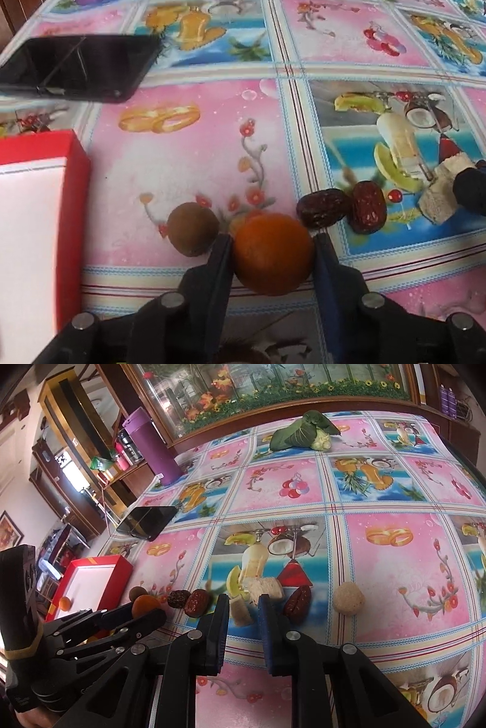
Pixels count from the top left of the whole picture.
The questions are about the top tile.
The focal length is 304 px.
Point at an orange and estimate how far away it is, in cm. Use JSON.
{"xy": [273, 254], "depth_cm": 10.3}
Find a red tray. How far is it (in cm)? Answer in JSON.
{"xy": [74, 165], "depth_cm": 12.8}
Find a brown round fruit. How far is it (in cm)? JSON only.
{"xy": [193, 229], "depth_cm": 12.0}
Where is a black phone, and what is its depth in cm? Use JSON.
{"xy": [77, 71], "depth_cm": 18.9}
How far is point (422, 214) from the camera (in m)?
0.153
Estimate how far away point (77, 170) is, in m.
0.130
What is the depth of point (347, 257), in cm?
13.7
